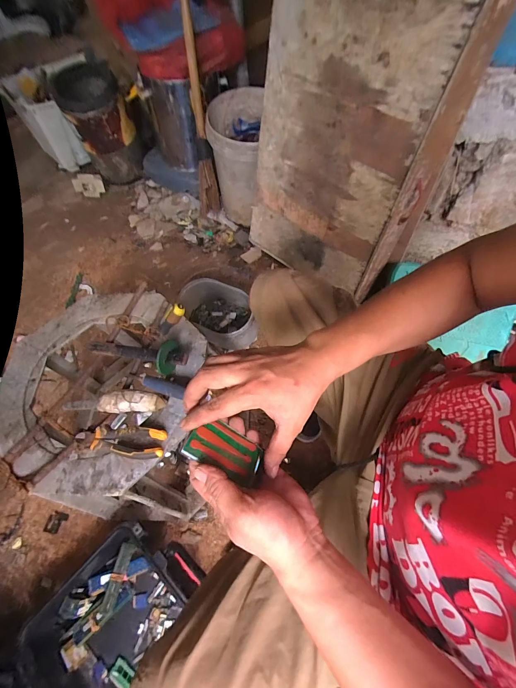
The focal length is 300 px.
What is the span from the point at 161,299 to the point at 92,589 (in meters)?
0.667

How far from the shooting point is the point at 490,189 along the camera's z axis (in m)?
0.705

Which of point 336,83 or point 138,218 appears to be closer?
point 336,83

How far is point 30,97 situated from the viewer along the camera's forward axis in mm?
1313

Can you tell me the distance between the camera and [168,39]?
968 mm

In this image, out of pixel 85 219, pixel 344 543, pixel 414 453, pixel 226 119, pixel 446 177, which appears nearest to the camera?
pixel 414 453

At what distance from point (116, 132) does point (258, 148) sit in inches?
26.40

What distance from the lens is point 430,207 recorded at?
81.5 cm

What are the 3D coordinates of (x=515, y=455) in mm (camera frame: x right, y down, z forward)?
(183, 79, 212)

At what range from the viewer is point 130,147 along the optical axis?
1.286 metres

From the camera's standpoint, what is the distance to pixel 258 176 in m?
0.980

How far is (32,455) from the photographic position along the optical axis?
1.675 feet

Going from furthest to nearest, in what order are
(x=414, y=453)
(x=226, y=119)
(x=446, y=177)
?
(x=226, y=119) > (x=446, y=177) > (x=414, y=453)

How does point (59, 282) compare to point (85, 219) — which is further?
point (85, 219)

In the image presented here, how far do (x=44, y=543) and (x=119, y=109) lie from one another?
1.519 metres

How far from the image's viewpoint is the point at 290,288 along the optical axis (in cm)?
47.0

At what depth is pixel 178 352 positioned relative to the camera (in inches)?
22.23

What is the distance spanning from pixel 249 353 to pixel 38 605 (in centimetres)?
85.9

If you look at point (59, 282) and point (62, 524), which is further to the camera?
point (59, 282)

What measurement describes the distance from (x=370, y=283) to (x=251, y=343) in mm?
413

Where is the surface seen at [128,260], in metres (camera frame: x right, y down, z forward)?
(-0.523, -0.336, 1.201)

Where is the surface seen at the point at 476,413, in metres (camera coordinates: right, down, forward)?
(0.183, 0.058, 0.250)

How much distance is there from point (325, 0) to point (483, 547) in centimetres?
96.5
